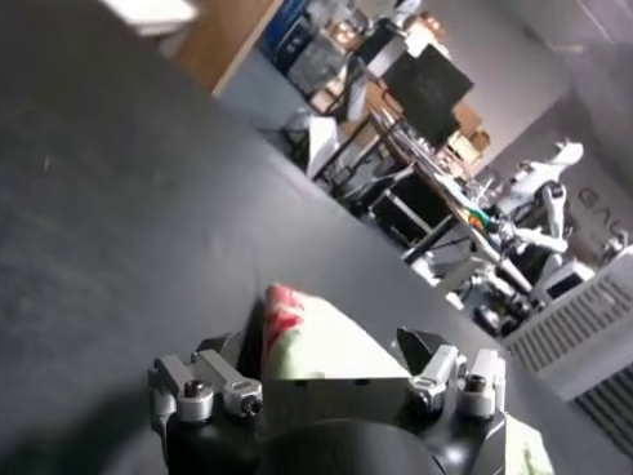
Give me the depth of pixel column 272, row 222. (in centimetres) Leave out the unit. 43.6
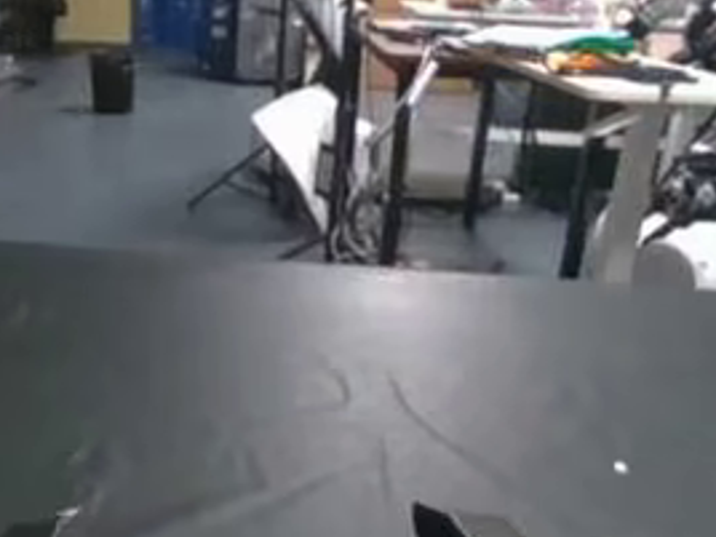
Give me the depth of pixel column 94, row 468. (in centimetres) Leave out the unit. 36.3
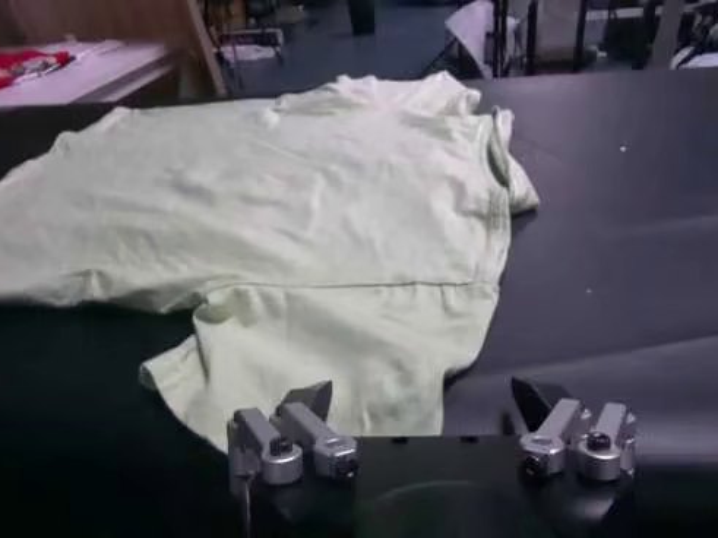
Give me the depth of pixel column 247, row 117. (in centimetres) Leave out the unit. 61.1
